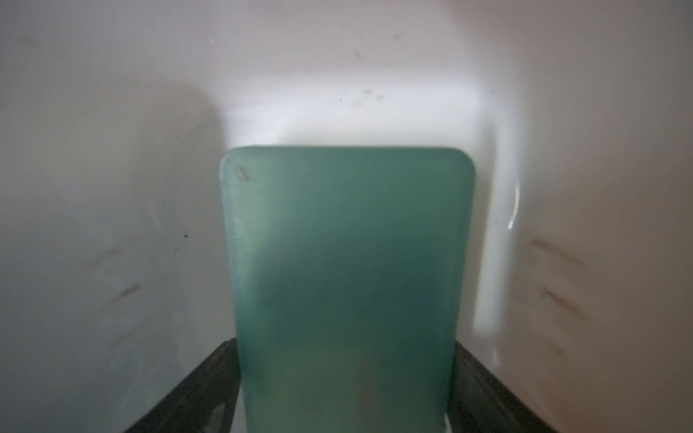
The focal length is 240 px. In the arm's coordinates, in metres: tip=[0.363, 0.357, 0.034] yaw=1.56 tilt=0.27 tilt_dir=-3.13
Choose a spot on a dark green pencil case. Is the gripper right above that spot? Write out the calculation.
Dark green pencil case: pixel (348, 262)
Where the gripper would land: (342, 353)
Offset right in the picture ≈ 0.002 m
Offset up in the picture ≈ 0.041 m
Picture right, in the arm's axes = (cos(yaw), sin(yaw)) = (cos(1.56), sin(1.56)) = (0.011, 1.000)
Picture up, in the arm's axes = (-sin(yaw), cos(yaw)) = (-1.000, 0.011)
Move = offset right × picture right + offset up × picture up = 0.002 × (0.011, 1.000) + 0.041 × (-1.000, 0.011) = (-0.041, 0.002) m
Goal = tip + move = (0.363, 0.357) + (-0.041, 0.002) = (0.322, 0.359) m
Length of the move = √((-0.041)² + 0.002²) = 0.041 m
Lined up (within 0.02 m)? 0.041 ≥ 0.02, so no
